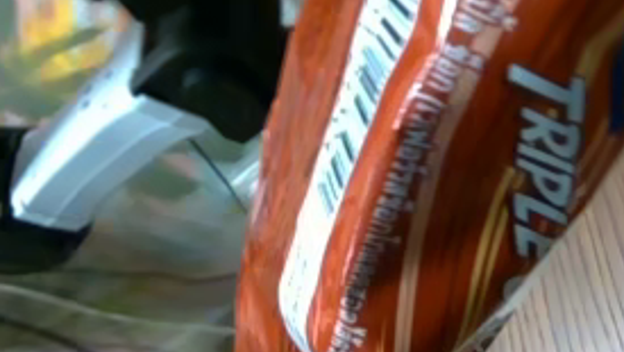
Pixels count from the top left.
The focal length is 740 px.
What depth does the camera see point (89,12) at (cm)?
118.1
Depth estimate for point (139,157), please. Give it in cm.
44.6
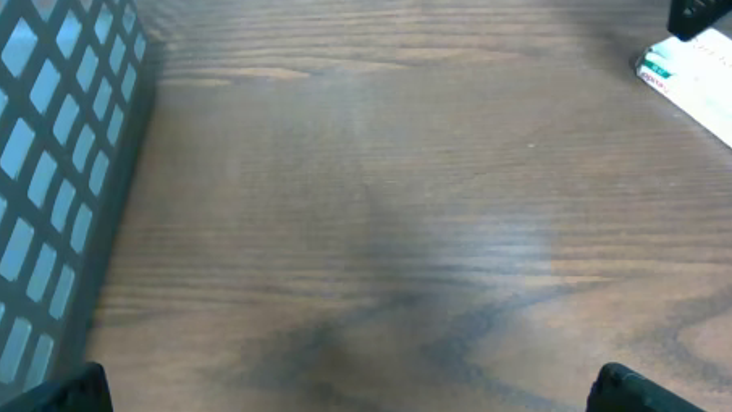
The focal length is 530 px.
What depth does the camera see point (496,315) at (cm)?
29.1
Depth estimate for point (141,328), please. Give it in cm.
29.7
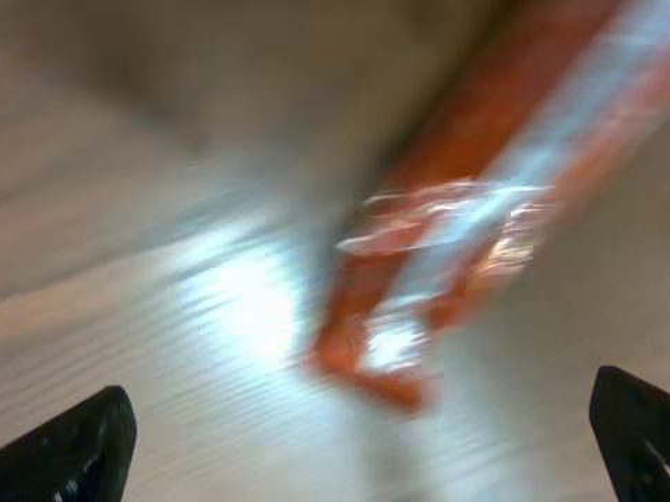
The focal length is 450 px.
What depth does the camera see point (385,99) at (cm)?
13.6
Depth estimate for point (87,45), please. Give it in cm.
12.0
